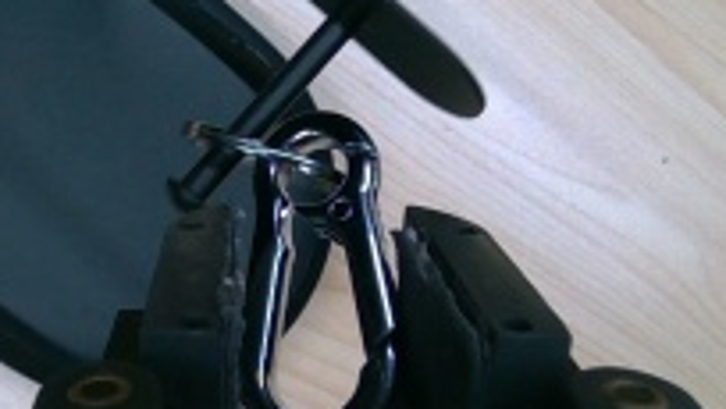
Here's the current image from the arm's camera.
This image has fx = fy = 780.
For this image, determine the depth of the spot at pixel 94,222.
29.8 centimetres
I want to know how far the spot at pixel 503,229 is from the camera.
33.6 centimetres
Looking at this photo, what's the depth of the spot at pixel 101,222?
29.9 centimetres
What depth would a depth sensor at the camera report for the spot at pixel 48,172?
29.4 centimetres
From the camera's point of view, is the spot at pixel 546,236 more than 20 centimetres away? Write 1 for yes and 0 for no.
1
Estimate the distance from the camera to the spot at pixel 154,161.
30.3 centimetres
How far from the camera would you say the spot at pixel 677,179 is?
35.2 centimetres
